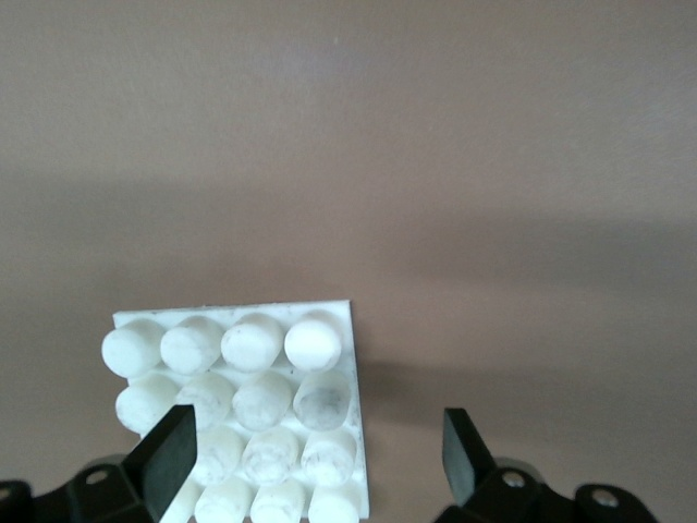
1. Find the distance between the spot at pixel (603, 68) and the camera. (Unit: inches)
about 6.9 inches
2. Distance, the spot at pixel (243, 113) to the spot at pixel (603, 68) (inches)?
about 6.2 inches
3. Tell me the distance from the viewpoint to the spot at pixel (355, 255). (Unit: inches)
about 8.1 inches
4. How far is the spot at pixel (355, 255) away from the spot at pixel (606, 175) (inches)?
about 4.6 inches
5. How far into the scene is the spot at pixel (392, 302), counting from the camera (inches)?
about 8.2 inches
